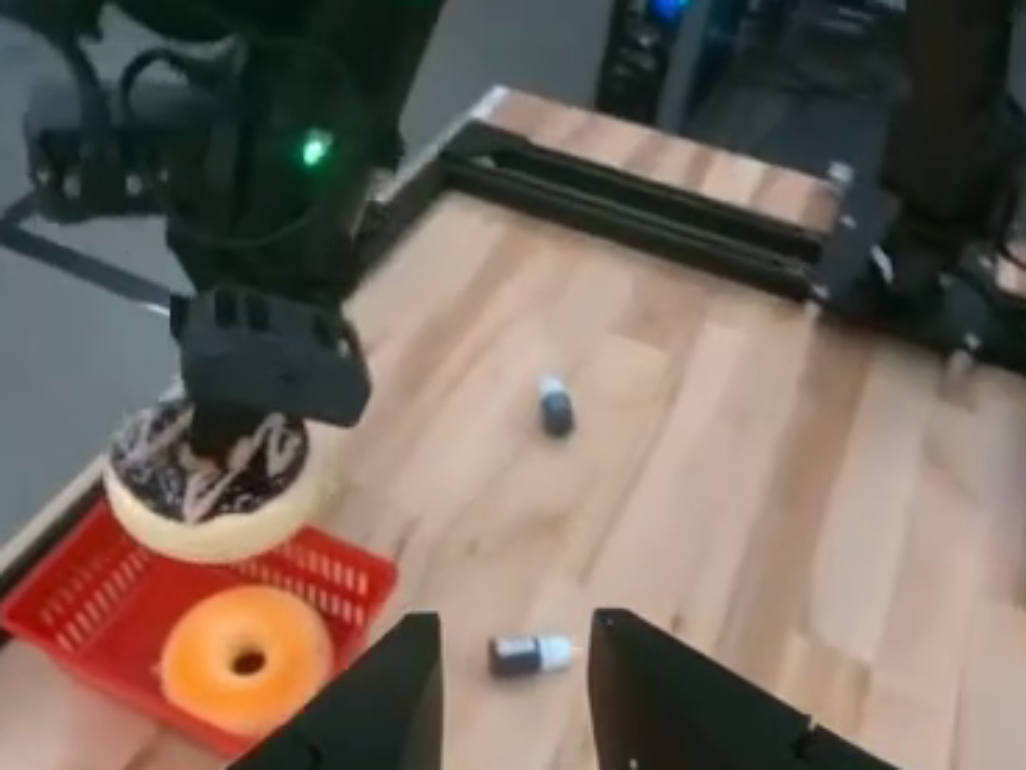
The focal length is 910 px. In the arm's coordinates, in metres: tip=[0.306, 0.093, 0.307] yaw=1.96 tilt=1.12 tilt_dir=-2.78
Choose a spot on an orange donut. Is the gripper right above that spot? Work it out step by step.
Orange donut: at (246, 657)
Where the gripper would land: below the image
Gap right in the image ≈ -0.095 m
Gap up in the image ≈ 0.186 m
Image right, in the arm's axes = (cos(yaw), sin(yaw)) = (cos(1.96), sin(1.96)) = (-0.379, 0.925)
Image up, in the arm's axes = (-sin(yaw), cos(yaw)) = (-0.925, -0.379)
Move = gap right × image right + gap up × image up = -0.095 × (-0.379, 0.925) + 0.186 × (-0.925, -0.379) = (-0.136, -0.158) m
Target = tip + move = (0.306, 0.093) + (-0.136, -0.158) = (0.170, -0.065) m
Length of the move = √((-0.136)² + (-0.158)²) = 0.208 m
Lined up (within 0.02 m)? 0.208 ≥ 0.02, so no
